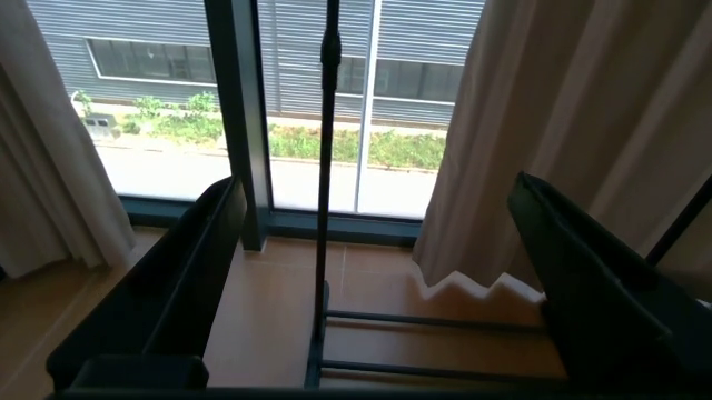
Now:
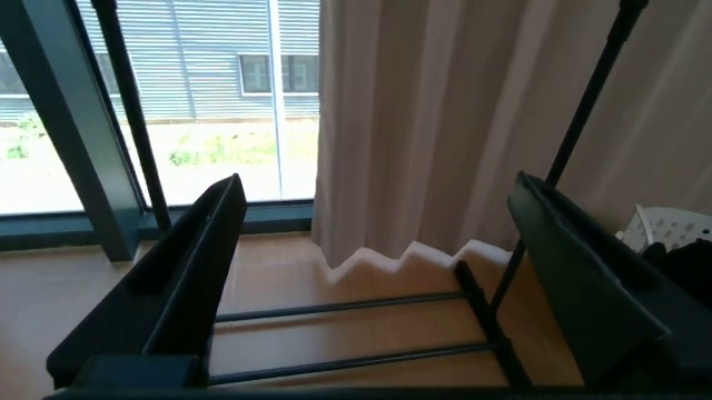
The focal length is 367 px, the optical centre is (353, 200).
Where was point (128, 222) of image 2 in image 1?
[262, 218]
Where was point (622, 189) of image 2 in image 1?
out of view
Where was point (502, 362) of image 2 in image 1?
out of view
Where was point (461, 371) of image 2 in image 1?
out of view
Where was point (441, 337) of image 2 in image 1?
[521, 366]
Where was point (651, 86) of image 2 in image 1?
out of view
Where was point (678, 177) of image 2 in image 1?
out of view
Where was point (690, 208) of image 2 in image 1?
out of view
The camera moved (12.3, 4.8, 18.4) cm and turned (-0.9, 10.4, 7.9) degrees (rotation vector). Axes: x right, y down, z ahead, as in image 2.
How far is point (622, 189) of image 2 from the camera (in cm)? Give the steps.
In image 1: out of view, so can't triangulate
Depth ≈ 114.9 cm
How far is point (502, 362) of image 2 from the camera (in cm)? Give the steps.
In image 1: out of view, so can't triangulate
Depth ≈ 91.5 cm
